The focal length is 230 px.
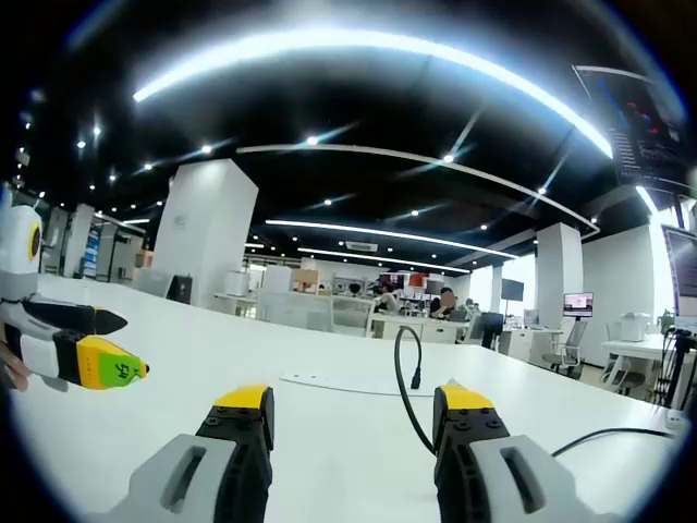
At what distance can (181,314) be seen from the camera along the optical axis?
733 millimetres

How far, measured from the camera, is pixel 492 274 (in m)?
5.585

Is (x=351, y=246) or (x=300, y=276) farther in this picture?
(x=351, y=246)

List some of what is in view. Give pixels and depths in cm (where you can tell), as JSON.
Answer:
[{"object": "white desk", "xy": [327, 436], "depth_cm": 22.4}, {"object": "flat white port plate", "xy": [338, 384], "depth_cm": 39.9}, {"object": "black data cable", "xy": [398, 365]}]

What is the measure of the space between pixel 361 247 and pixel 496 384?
4.744 m

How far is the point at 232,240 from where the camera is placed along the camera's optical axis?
2.928 metres

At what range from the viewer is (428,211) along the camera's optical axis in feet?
14.192

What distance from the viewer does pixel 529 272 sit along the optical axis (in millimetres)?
4645

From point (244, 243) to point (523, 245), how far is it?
6.177m

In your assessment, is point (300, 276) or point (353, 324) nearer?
point (353, 324)

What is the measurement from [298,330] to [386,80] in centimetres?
233.5

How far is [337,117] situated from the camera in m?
2.261

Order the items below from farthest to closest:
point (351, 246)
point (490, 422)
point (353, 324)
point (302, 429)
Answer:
point (351, 246) → point (353, 324) → point (302, 429) → point (490, 422)

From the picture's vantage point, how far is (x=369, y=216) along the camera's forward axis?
4.945m

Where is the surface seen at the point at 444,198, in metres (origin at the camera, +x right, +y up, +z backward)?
(1.681, 1.399, -3.745)

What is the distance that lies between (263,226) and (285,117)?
10.533 ft

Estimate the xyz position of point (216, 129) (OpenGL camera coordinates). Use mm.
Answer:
(-1897, 2072, -2330)

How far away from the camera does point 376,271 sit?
5391 millimetres
